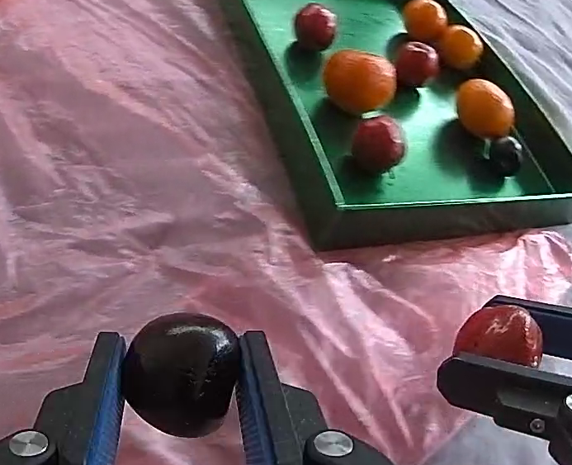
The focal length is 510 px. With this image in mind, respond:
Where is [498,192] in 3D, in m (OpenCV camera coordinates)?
(0.145, -0.026, 0.321)

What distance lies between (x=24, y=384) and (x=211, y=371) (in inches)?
4.34

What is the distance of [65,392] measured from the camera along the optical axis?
89 millimetres

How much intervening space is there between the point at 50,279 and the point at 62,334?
0.027 metres

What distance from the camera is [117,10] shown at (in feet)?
1.057

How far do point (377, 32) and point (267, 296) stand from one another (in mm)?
286

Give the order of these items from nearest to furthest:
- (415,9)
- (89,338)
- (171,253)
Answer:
1. (89,338)
2. (171,253)
3. (415,9)

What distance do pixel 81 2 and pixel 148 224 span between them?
0.208 m

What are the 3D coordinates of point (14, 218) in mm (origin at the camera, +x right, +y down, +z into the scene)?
(-127, -6, 213)

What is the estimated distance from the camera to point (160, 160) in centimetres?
24.2

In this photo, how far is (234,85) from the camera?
0.302 meters

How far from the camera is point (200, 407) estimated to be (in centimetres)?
10.9

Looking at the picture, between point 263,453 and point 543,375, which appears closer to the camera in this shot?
point 263,453

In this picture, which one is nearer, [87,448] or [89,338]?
[87,448]

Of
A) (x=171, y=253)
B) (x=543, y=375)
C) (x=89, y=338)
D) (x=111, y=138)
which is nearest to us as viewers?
(x=543, y=375)

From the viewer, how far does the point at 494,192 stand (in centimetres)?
32.0

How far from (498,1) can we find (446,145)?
31.0 centimetres

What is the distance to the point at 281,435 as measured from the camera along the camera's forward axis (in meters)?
0.084

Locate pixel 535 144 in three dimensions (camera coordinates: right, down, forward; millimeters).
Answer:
(199, -65, 360)

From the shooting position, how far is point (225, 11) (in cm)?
34.4

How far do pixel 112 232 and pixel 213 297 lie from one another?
2.20 inches

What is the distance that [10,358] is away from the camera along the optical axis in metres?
0.177

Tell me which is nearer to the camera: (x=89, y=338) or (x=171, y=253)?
(x=89, y=338)
